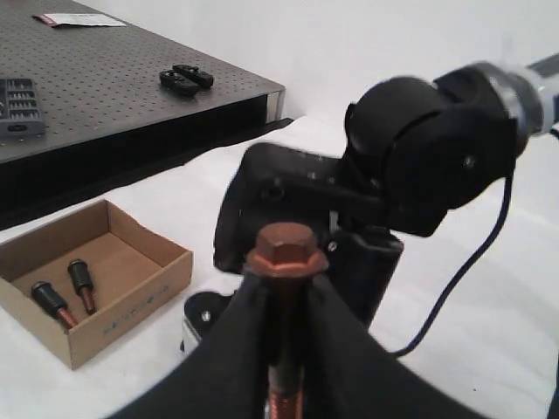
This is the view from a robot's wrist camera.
Q: Distance, the copper bolt at (279,255) to the cardboard box at (132,306)?
A: The distance is about 0.366 m.
Q: Distance, the spot at (231,308) to the spot at (24,265)?
A: The distance is about 0.465 m.
Q: Distance, the spot at (488,366) to the spot at (384,309)?
A: The distance is about 0.121 m.
